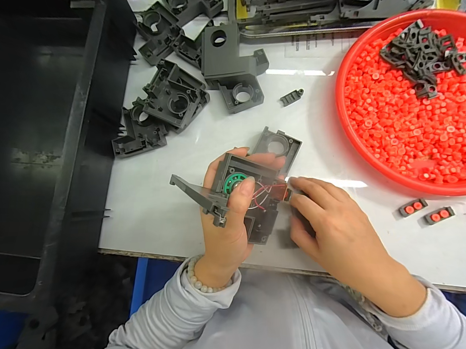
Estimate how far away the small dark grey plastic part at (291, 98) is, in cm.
31.0
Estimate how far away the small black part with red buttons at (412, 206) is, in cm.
27.3
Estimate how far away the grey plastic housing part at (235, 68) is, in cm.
30.1
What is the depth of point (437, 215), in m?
0.265
